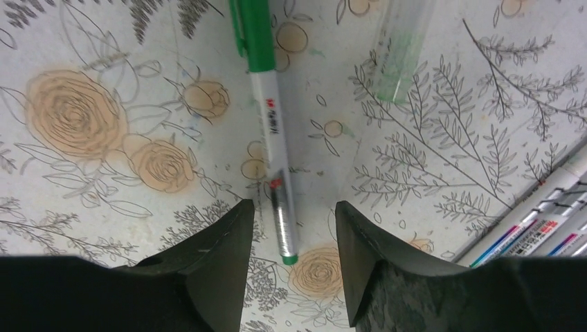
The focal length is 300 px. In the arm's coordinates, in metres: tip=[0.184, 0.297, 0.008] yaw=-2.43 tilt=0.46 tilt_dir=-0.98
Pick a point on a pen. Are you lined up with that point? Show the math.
Pen: at (257, 17)
Spot straight below the gripper: (294, 205)
Gap right in the picture ≈ -0.013 m
Gap up in the picture ≈ 0.084 m
Picture right, in the arm's axes = (cos(yaw), sin(yaw)) = (cos(-2.43), sin(-2.43)) = (-0.757, -0.653)
Picture up, in the arm's axes = (-sin(yaw), cos(yaw)) = (0.653, -0.757)
Move = gap right * picture right + gap up * picture up = -0.013 * (-0.757, -0.653) + 0.084 * (0.653, -0.757) = (0.065, -0.055) m
Goal = tip + move = (0.184, 0.297) + (0.065, -0.055) = (0.249, 0.242) m
Distance to move = sqrt(0.065^2 + (-0.055)^2) = 0.085 m
Lined up (within 0.02 m)? 0.085 >= 0.02, so no
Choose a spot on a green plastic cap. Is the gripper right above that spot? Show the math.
Green plastic cap: at (290, 259)
Spot straight below the gripper: (294, 205)
Gap right in the picture ≈ -0.002 m
Gap up in the picture ≈ -0.034 m
Picture right, in the arm's axes = (cos(yaw), sin(yaw)) = (cos(-2.43), sin(-2.43)) = (-0.757, -0.653)
Picture up, in the arm's axes = (-sin(yaw), cos(yaw)) = (0.653, -0.757)
Move = gap right * picture right + gap up * picture up = -0.002 * (-0.757, -0.653) + (-0.034) * (0.653, -0.757) = (-0.021, 0.027) m
Goal = tip + move = (0.184, 0.297) + (-0.021, 0.027) = (0.163, 0.324) m
Distance to move = sqrt((-0.021)^2 + 0.027^2) = 0.034 m
Lined up (within 0.02 m)? 0.034 >= 0.02, so no
